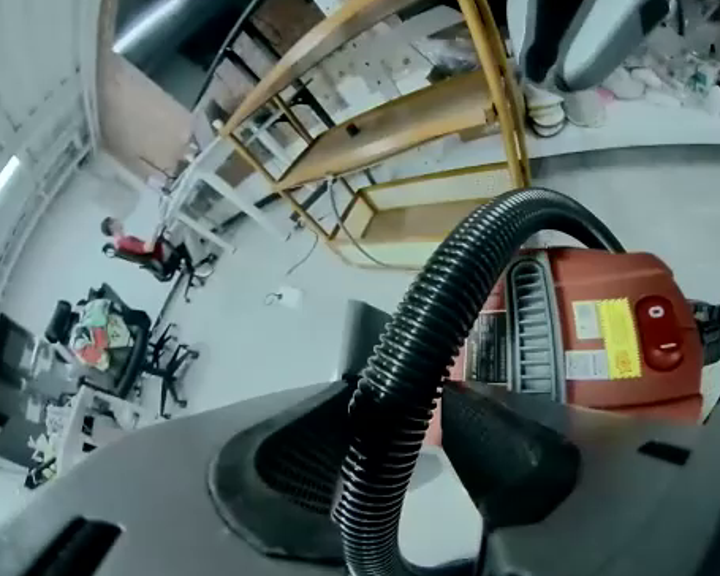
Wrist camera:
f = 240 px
(1) how far is it the spot at pixel (x=325, y=353) to the spot at pixel (x=219, y=287)
(Unit: meters) Answer in a sentence.
Solution: Going straight from the spot at pixel (x=325, y=353) to the spot at pixel (x=219, y=287) covers 1.82 m.
(2) How far do you reckon the spot at pixel (x=261, y=269) is from the spot at pixel (x=386, y=260) in meters? Answer in a sentence.
Solution: The straight-line distance between the spot at pixel (x=261, y=269) and the spot at pixel (x=386, y=260) is 1.22 m.
(3) Give the depth of the spot at pixel (x=261, y=269) relative to the camera. (Unit: meters) Answer in a sentence.
Solution: Relative to the camera, the spot at pixel (x=261, y=269) sits at a depth of 1.73 m.
(4) Distance of the spot at pixel (x=578, y=377) from the lens in meters? Answer in a sentence.
Solution: The depth of the spot at pixel (x=578, y=377) is 0.12 m.
(5) Of the spot at pixel (x=386, y=260) and the spot at pixel (x=176, y=252), which lies nearer to the camera? Answer in a sentence.
Solution: Between the spot at pixel (x=386, y=260) and the spot at pixel (x=176, y=252), the one closer to the camera is the spot at pixel (x=386, y=260).
